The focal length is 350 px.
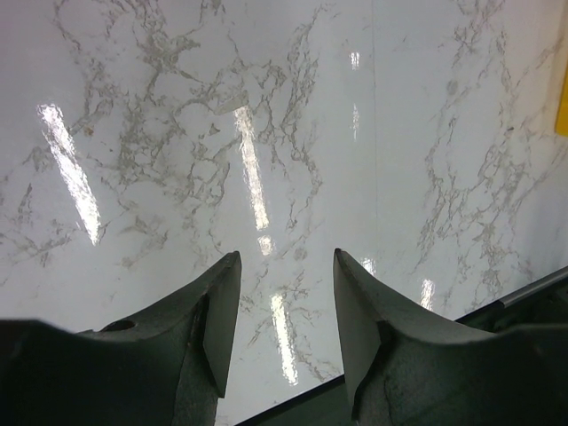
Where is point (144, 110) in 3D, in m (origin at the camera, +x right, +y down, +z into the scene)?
(-0.088, -0.063, 0.211)

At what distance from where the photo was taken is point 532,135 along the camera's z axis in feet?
1.192

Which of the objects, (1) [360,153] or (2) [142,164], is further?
(1) [360,153]

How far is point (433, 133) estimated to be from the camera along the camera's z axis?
1.012 feet

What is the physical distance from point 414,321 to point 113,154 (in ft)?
0.665

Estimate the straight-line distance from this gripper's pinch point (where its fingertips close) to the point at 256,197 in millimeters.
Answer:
119

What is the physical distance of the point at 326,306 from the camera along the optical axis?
1.089ft

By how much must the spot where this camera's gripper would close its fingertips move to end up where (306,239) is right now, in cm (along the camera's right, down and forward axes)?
(1.7, 0.2, 14.5)

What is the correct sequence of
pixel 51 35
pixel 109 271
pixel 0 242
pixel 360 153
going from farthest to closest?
pixel 360 153
pixel 109 271
pixel 0 242
pixel 51 35

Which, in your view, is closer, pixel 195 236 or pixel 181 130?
pixel 181 130

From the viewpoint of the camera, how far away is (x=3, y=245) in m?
0.207

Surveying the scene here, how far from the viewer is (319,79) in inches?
9.78

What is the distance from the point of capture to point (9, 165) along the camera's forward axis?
0.194m

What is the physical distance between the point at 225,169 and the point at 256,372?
200 mm

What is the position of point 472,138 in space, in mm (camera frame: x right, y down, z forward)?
(176, -72, 330)

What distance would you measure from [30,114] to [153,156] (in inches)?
2.65

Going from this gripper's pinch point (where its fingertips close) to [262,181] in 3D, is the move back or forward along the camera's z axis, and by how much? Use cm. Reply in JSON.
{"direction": "forward", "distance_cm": 11.0}

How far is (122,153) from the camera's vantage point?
0.215 meters

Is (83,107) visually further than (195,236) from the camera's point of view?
No

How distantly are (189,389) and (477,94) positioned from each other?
13.39 inches

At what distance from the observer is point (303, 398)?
367 mm

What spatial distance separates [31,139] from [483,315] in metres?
0.504

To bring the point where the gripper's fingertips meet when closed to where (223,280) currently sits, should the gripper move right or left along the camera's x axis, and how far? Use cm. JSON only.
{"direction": "left", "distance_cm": 1.8}

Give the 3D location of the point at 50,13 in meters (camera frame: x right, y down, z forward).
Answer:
(-0.123, -0.104, 0.178)

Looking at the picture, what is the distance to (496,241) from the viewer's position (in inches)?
15.96

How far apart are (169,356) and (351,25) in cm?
25.0

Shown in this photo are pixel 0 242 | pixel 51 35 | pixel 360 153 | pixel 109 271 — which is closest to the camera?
pixel 51 35
